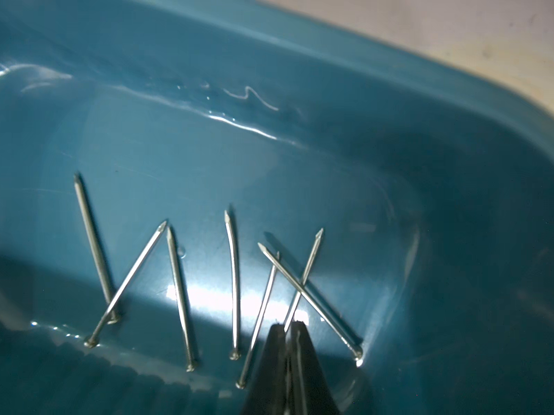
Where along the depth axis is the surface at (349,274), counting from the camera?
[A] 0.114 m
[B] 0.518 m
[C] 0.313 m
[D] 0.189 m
A
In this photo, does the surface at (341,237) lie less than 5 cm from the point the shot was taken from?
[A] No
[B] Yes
A
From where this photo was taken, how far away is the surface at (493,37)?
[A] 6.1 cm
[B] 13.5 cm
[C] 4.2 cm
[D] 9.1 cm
D
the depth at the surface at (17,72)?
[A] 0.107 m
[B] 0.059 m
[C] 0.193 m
A
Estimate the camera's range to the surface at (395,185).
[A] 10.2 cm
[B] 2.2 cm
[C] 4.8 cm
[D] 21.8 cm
A
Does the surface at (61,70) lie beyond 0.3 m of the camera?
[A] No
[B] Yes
A
